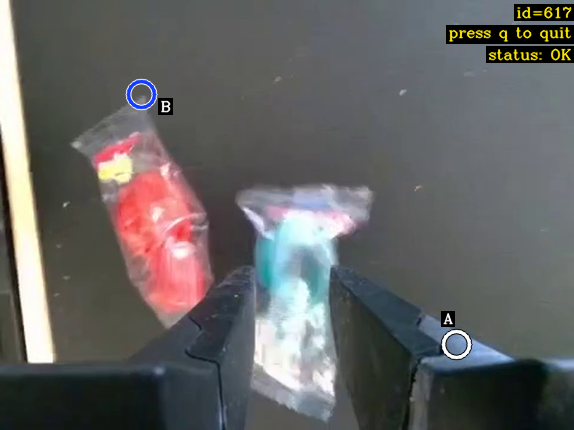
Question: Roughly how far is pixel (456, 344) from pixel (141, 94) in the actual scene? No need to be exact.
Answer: 12 centimetres

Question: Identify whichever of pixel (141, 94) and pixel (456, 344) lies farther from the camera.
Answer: Pixel (141, 94)

